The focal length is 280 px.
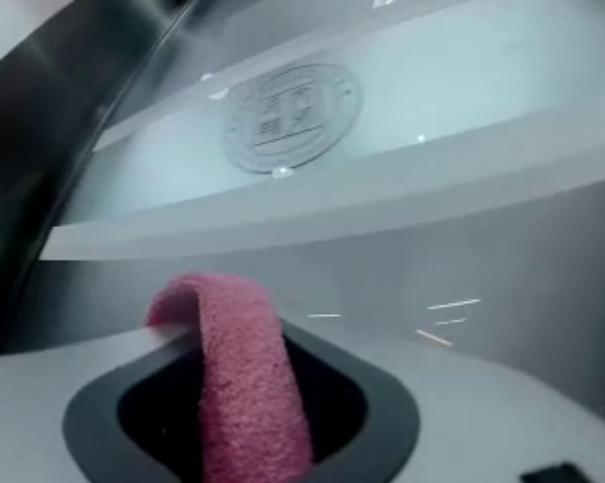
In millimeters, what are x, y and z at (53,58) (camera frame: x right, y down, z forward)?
(-480, -331, 335)

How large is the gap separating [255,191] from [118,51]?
2.143 ft

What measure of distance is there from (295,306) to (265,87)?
0.660ft

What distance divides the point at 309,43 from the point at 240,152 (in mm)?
144

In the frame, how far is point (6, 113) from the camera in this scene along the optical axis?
0.900 feet

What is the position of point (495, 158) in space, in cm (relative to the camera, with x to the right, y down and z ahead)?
(10.0, -3.7, 13.1)

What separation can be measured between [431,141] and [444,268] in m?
0.07

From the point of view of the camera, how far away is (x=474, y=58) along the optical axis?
0.510ft

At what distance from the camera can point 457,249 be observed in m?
0.12

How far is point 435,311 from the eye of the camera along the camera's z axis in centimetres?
11.9

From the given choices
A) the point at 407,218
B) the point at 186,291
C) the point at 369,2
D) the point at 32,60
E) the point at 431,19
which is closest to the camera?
the point at 186,291

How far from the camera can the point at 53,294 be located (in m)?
0.24

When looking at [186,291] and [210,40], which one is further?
[210,40]

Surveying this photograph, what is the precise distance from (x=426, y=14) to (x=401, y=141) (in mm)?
149

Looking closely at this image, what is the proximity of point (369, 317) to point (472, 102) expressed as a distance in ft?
0.44

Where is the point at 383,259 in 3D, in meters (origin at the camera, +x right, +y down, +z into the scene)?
(0.038, 0.009, 0.137)

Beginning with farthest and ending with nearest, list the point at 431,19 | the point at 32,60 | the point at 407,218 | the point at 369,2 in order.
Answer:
1. the point at 32,60
2. the point at 369,2
3. the point at 431,19
4. the point at 407,218

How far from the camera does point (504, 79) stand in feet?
0.46

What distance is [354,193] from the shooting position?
0.16 m

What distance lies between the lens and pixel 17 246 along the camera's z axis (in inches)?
11.91

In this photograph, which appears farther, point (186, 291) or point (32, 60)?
point (32, 60)

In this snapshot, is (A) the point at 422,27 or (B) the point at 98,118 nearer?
(A) the point at 422,27

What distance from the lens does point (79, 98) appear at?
0.40 meters
